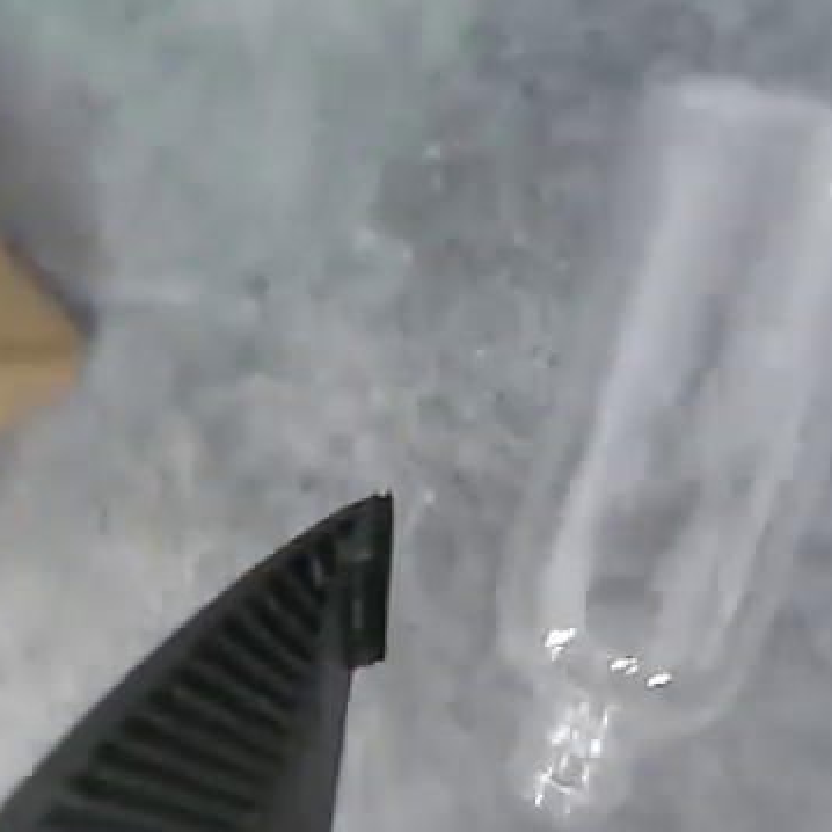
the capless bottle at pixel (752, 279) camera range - 18.2 cm.
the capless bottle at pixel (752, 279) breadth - 4.7 cm.
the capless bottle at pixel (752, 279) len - 13.3 cm.
